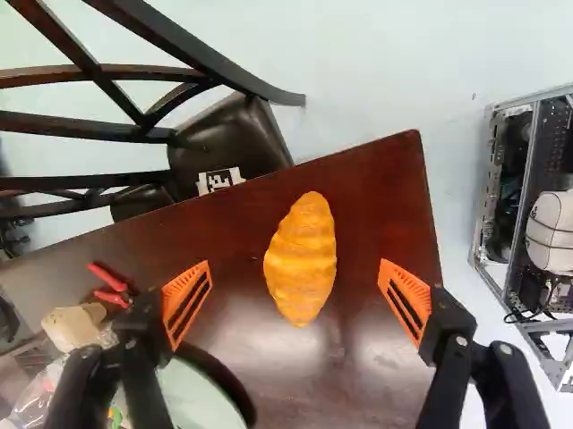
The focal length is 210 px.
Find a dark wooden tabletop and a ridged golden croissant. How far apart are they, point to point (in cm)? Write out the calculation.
Dark wooden tabletop: at (385, 189), depth ≈ 17.0 cm
Ridged golden croissant: at (303, 237), depth ≈ 17.2 cm
Gap across the image ≈ 7.6 cm
Depth gap = 17.2 - 17.0 = 0.2 cm
Total distance = √(gap across the image² + depth gap²) = √(7.6² + 0.2²) = 7.6 cm
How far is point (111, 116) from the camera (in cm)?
116.9
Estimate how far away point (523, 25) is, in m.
0.556
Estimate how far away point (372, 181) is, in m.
0.171
